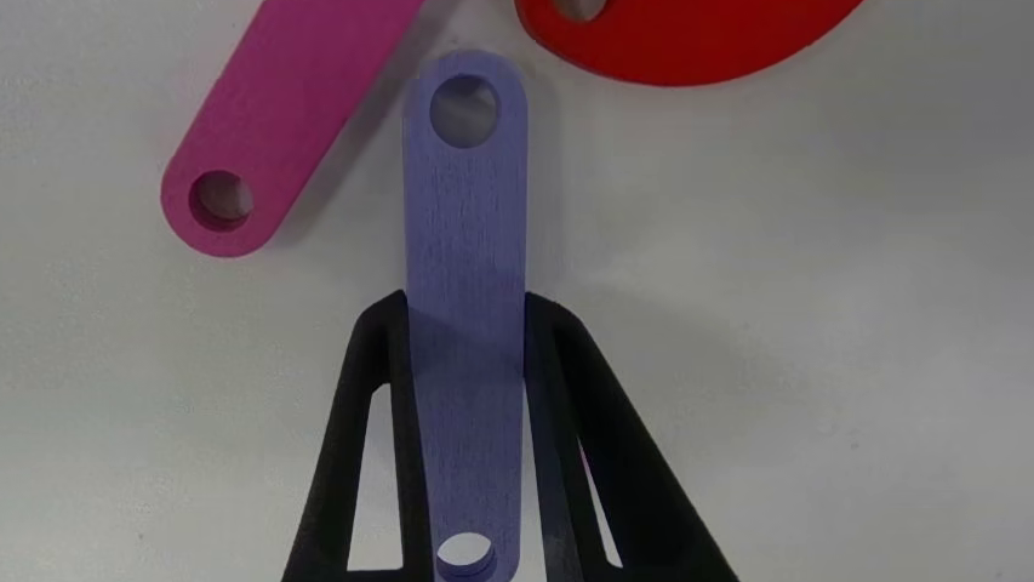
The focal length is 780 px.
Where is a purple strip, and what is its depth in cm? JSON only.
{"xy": [467, 238], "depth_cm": 11.2}
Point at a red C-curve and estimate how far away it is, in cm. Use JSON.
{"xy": [709, 9], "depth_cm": 11.3}
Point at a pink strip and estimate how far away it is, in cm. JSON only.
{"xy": [309, 70], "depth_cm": 11.0}
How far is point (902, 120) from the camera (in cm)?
12.5
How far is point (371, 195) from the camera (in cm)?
12.3
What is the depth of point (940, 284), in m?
0.14
